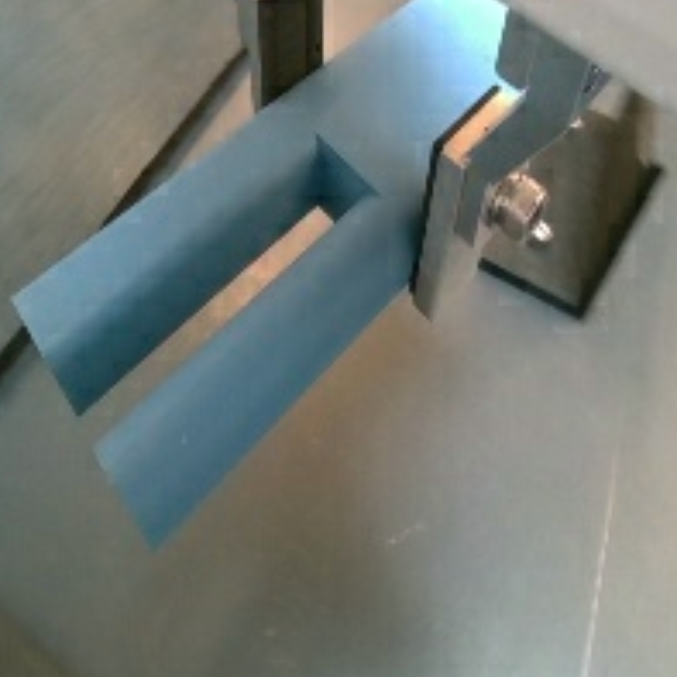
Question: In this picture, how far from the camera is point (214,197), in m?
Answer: about 0.135 meters

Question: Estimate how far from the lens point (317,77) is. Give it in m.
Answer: about 0.156 meters

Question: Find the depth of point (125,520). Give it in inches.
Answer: about 8.3 inches

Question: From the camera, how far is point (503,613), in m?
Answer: about 0.206 meters

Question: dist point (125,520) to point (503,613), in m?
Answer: about 0.147 meters

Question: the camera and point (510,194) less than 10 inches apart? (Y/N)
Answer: Y

